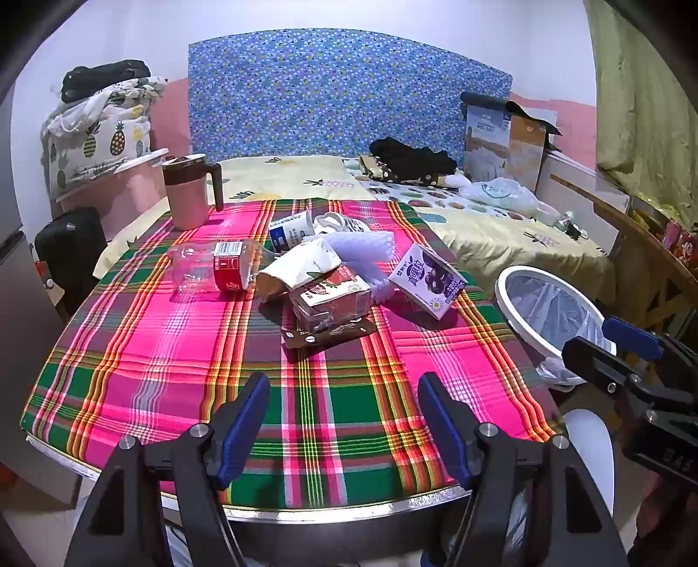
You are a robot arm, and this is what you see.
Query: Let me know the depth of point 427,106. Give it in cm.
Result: Roughly 116.6 centimetres.
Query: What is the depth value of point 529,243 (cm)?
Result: Roughly 72.6 centimetres from the viewpoint.
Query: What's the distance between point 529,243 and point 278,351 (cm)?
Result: roughly 86.9 centimetres
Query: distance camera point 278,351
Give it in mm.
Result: The depth is 236 millimetres.
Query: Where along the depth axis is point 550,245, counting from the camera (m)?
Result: 0.745 metres.
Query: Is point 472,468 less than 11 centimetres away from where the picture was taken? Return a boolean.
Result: True
